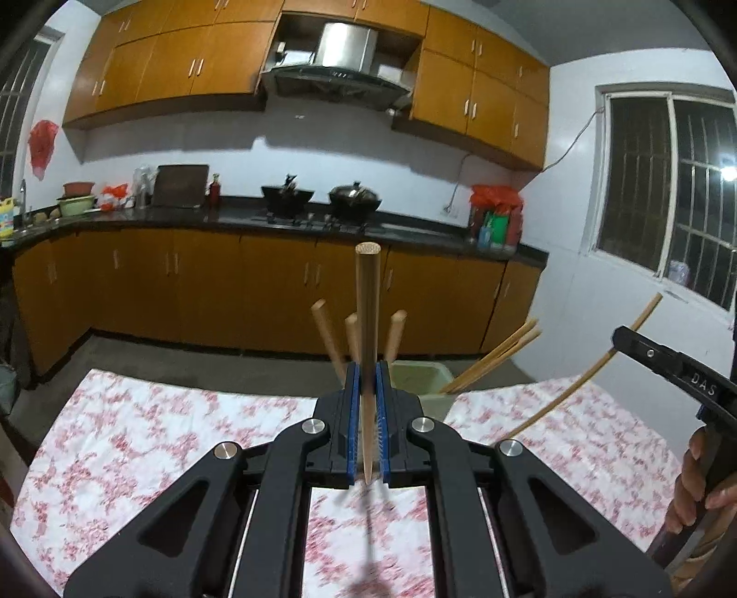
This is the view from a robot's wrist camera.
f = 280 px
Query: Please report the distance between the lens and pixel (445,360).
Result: 185.7 cm.
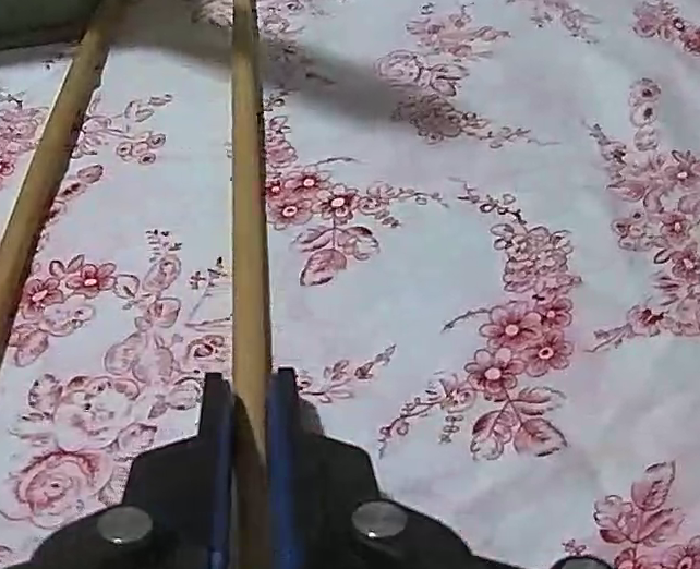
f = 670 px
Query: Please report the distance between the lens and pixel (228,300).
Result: 14.9 cm.
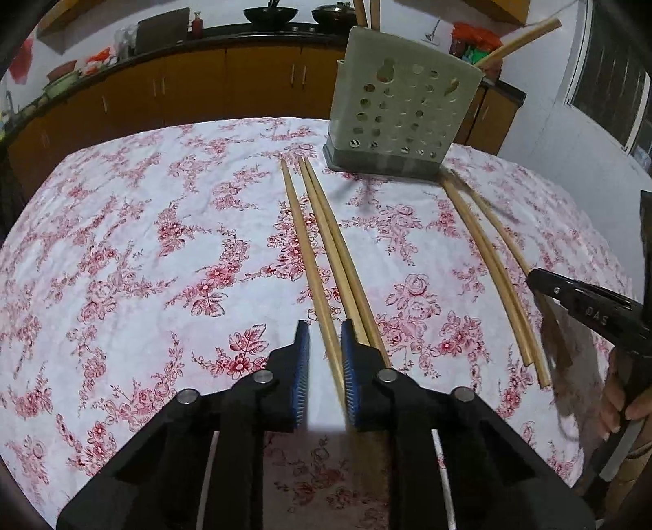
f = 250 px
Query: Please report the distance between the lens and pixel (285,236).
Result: 17.4 cm.
